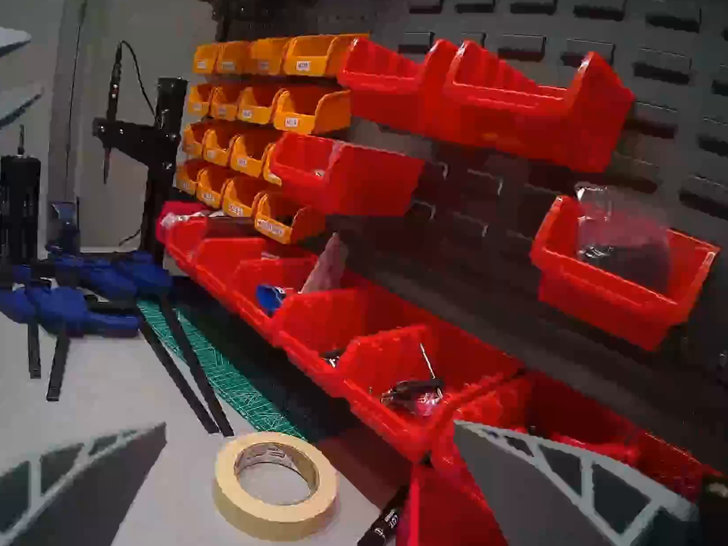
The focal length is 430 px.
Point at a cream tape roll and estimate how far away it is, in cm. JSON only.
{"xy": [253, 515], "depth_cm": 34.8}
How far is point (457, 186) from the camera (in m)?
0.494
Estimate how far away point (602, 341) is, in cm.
39.2
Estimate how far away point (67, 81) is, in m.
1.973
